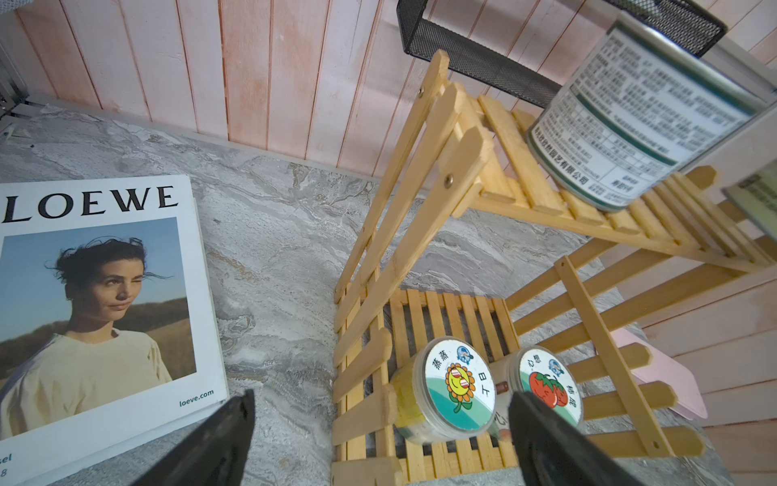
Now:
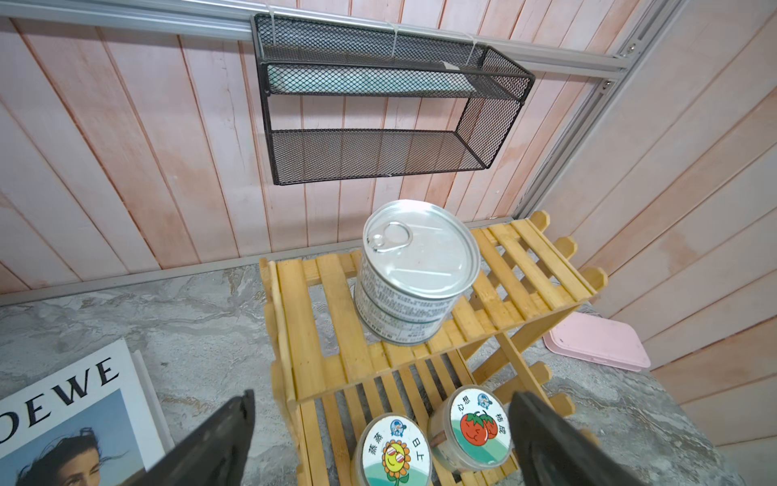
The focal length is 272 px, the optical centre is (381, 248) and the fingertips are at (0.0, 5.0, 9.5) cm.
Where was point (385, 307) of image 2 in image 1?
[620, 118]
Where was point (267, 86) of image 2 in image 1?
out of view
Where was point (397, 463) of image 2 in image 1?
[461, 387]
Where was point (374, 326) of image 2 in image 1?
[566, 164]
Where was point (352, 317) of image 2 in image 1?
[528, 155]
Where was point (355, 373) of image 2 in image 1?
[540, 199]
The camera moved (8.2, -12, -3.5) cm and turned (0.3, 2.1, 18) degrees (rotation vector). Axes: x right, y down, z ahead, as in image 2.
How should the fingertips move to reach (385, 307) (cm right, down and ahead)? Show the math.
In image 1: (620, 118)
Lens distortion: small
With the camera's turn undone = (620, 118) rotated by (-0.3, -2.1, -18) degrees = (553, 59)
Shift in y = 59 - 307 = -248 px
Pixels from centre = 59 - 248 = -189 px
Depth = (focal length * move down - pixels from centre * move ahead) / shift = (272 * (-12) - (-189) * (-3.5)) / (-248) = (-3264 - 661.5) / (-248) = -3925.5 / (-248) = 15.8 cm
Right of the camera: about 0.2 cm
Down from the camera: about 3.2 cm
From the fingertips = (right, down, depth) - fingertips = (0.2, 3.2, 15.8) - (0.0, 5.0, 9.5) = (0.2, -1.8, 6.3) cm
Between the fingers? no
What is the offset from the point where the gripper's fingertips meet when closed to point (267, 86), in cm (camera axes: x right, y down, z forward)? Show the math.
In image 1: out of view, so can't triangulate
Depth: about 24.8 cm
Right of the camera: about -10.4 cm
Down from the camera: about -13.8 cm
From the fingertips = (right, down, depth) - fingertips = (-10.4, -13.8, 24.8) - (0.0, 5.0, 9.5) = (-10.4, -18.8, 15.3) cm
Between the fingers? no
